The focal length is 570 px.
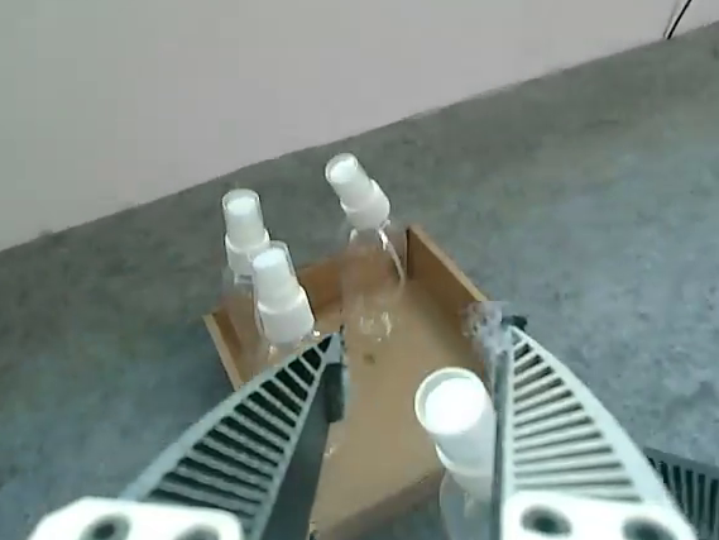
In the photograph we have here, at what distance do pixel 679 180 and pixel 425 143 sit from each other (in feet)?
0.766

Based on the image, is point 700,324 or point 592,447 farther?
point 700,324

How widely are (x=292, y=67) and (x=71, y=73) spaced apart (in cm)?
17.0

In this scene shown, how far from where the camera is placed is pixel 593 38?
2.019 feet

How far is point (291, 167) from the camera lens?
1.805ft

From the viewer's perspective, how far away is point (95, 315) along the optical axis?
43.0 centimetres

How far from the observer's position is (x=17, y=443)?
1.172 feet

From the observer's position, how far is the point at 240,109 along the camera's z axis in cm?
48.6

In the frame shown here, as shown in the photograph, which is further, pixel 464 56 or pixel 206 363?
pixel 464 56

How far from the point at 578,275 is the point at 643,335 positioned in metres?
0.066

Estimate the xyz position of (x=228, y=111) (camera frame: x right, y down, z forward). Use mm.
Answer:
(-111, -134, 481)

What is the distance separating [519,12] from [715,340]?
35.2cm

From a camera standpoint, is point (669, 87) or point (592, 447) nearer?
point (592, 447)

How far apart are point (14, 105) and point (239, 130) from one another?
16.8 centimetres

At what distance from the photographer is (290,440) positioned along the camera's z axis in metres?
0.099

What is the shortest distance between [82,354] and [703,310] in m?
0.440

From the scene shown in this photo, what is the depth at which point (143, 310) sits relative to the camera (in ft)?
1.413

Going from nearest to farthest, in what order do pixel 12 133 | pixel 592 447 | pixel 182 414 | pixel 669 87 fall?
pixel 592 447 → pixel 182 414 → pixel 12 133 → pixel 669 87

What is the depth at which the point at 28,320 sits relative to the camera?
1.404 ft

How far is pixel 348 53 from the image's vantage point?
1.636 ft

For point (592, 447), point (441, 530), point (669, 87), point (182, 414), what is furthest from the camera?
point (669, 87)

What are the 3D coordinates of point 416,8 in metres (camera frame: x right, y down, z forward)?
(0.050, -0.231, 0.501)

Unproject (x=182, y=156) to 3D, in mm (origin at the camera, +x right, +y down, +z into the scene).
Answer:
(-152, -97, 488)
